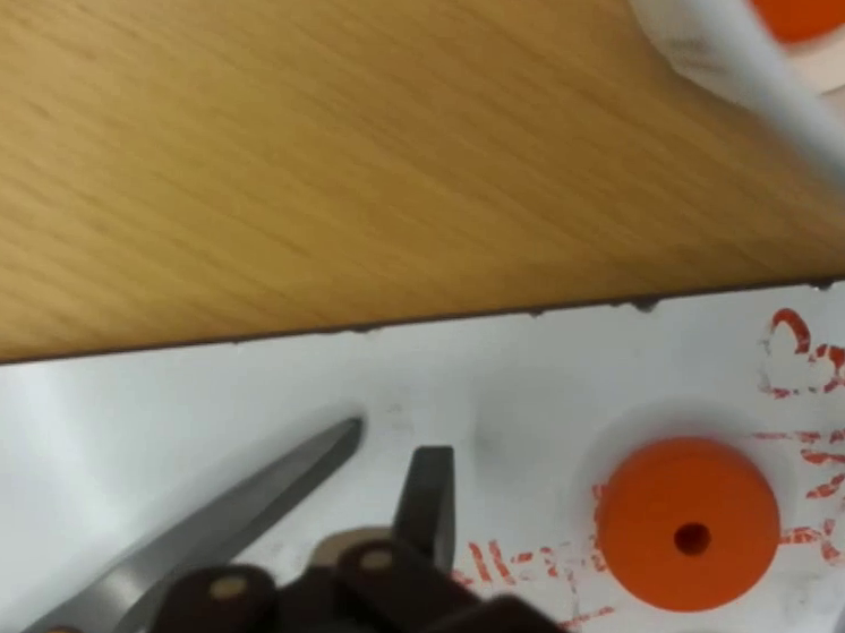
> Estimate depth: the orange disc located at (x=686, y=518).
17 centimeters.
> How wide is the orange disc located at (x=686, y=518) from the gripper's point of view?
Looks like 4 centimeters.
